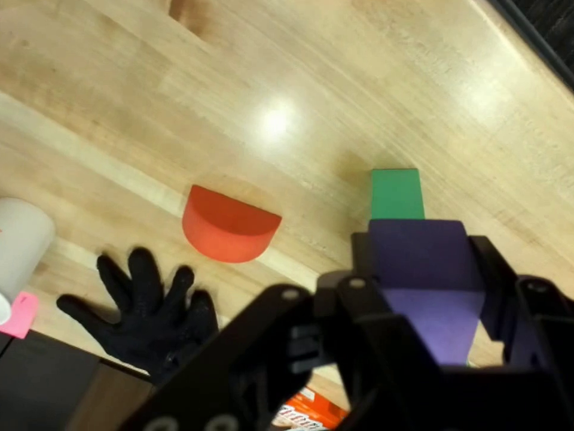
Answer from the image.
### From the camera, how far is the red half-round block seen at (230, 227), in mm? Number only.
352

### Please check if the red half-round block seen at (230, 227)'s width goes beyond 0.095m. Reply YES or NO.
NO.

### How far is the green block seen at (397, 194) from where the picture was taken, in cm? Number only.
31.9

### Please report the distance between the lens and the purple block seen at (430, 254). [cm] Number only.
15.5

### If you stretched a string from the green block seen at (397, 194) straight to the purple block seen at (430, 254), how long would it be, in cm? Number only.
16.7

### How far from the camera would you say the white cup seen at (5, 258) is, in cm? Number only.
35.3

